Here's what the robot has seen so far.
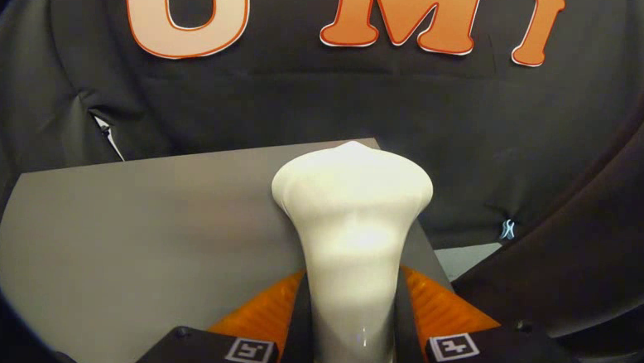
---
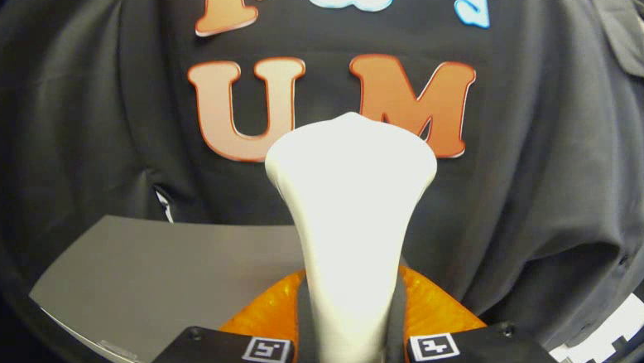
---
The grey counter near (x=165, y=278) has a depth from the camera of 30.7 cm.
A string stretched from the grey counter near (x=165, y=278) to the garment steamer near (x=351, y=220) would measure 33.0 cm.
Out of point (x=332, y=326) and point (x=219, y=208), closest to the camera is point (x=332, y=326).
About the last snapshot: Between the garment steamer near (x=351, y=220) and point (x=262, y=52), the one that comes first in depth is the garment steamer near (x=351, y=220).
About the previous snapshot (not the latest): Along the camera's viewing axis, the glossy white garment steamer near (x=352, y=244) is 13.0 cm out.
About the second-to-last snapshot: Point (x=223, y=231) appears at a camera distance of 19.3 cm.
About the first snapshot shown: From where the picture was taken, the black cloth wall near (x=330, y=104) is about 62.3 cm away.
